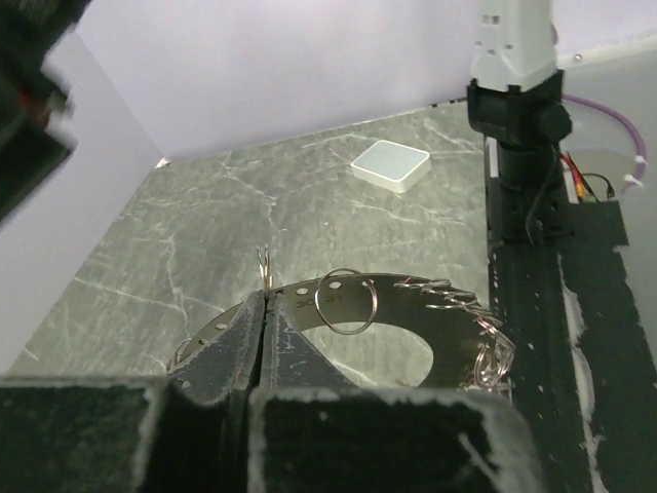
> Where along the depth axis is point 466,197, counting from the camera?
The camera is 0.580 metres from point 466,197.
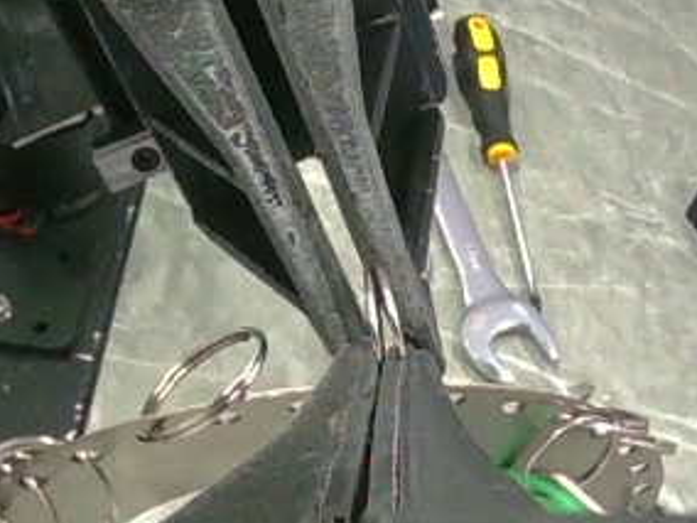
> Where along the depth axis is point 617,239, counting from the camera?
The camera is 0.586 metres from point 617,239.
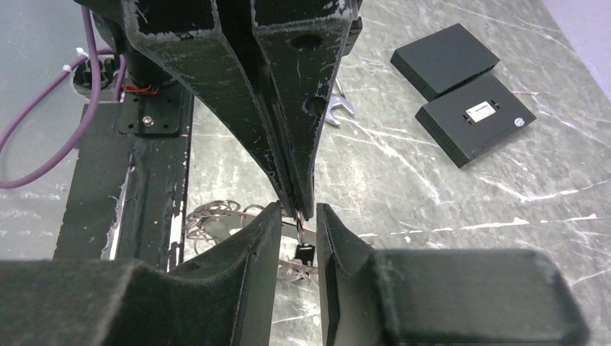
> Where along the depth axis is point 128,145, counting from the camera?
The camera is 0.368 metres from point 128,145.
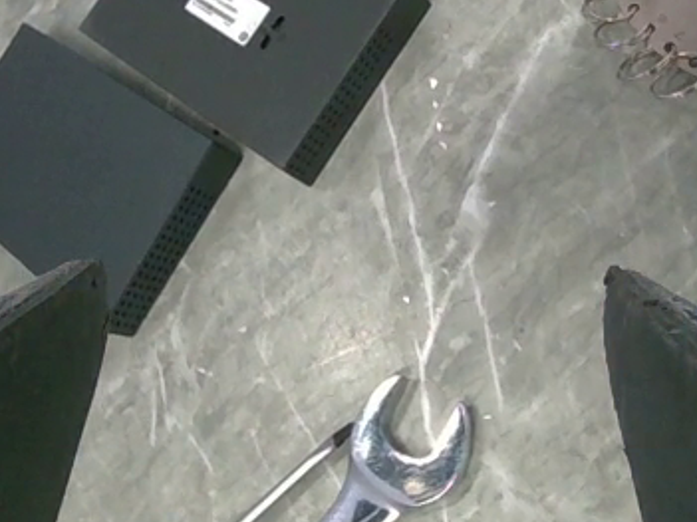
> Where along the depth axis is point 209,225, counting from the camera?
The camera is 0.407 metres from point 209,225.
